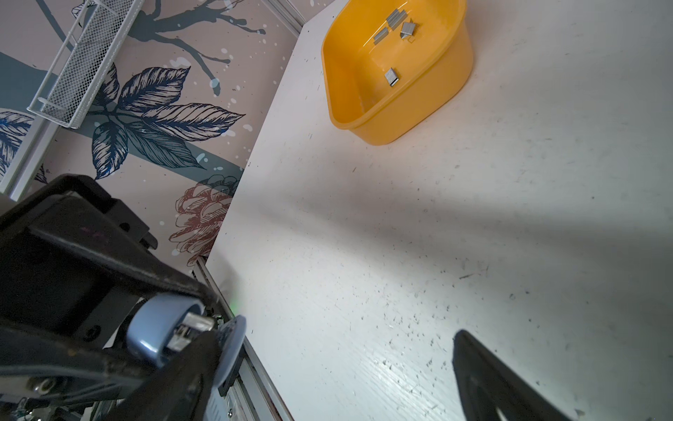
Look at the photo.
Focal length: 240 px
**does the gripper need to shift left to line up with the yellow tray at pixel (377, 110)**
No

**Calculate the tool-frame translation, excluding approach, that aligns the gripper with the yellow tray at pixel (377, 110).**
Right 0.044 meters; up 0.062 meters

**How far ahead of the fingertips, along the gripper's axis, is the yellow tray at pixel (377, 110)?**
0.188 meters

